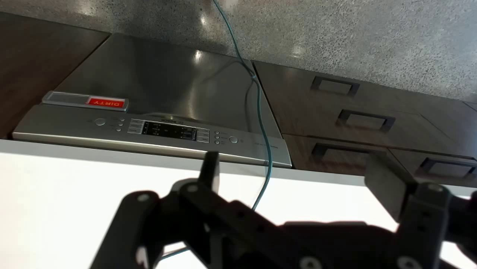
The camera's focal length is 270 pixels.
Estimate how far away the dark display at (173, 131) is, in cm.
60.8
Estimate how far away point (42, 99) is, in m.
0.616
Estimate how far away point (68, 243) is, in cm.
64.9
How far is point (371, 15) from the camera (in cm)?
126.8
